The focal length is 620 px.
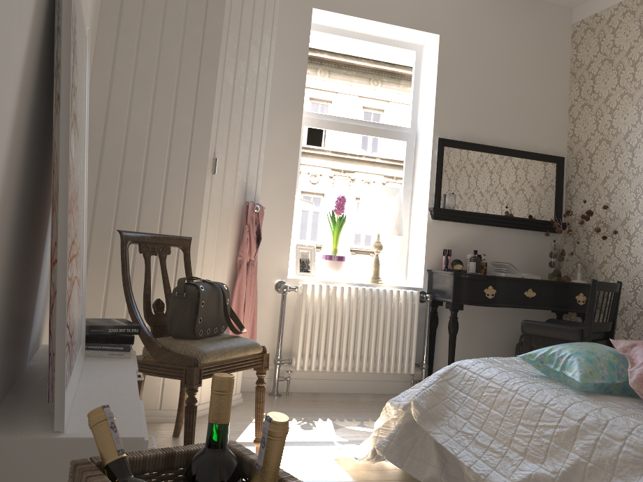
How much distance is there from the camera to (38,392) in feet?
5.43

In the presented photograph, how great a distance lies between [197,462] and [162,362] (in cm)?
145

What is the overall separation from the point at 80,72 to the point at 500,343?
348cm

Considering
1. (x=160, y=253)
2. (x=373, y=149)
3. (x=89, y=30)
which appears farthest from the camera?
(x=373, y=149)

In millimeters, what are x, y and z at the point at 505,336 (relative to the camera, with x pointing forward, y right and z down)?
(4428, 1293, 663)

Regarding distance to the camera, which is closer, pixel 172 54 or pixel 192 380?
pixel 192 380

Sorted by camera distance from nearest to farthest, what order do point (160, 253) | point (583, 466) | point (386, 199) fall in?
point (583, 466) → point (160, 253) → point (386, 199)

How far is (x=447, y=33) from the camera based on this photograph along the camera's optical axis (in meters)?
4.28

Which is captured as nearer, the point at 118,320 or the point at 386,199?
the point at 118,320

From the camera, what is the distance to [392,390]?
4.14 metres

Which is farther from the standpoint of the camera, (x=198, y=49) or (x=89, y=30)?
(x=198, y=49)

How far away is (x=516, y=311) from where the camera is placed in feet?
14.6

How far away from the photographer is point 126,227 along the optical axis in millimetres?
3001

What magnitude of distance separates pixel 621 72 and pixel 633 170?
0.70 m

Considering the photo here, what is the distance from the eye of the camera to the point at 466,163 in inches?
170

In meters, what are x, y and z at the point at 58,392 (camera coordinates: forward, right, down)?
(1.36, -0.56, 0.32)

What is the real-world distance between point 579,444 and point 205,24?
2513 mm

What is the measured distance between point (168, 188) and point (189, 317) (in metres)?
0.85

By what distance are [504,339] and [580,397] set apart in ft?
8.27

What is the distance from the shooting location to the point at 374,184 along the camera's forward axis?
14.4 ft

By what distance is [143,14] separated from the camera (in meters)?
3.01

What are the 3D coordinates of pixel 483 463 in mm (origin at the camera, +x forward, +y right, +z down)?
(2065, 521, 708)

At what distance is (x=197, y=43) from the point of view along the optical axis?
309 centimetres
